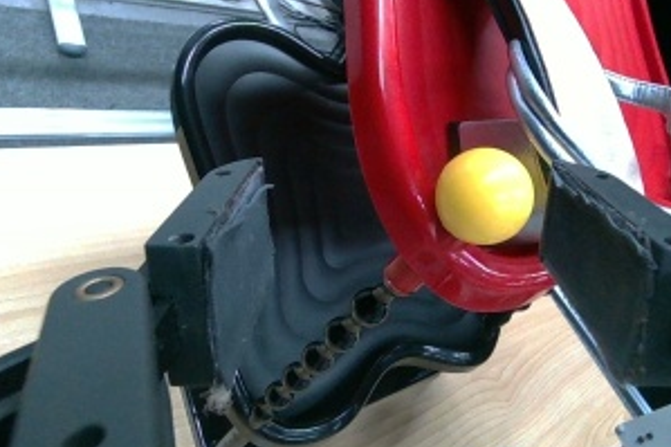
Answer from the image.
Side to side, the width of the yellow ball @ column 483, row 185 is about 3.0 centimeters.
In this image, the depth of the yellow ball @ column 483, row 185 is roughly 15.0 centimeters.
